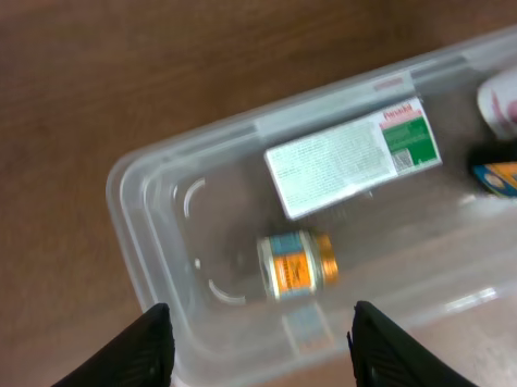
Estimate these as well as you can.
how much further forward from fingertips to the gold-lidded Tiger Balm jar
127 millimeters
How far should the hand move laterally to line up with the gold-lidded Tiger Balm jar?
23 millimeters right
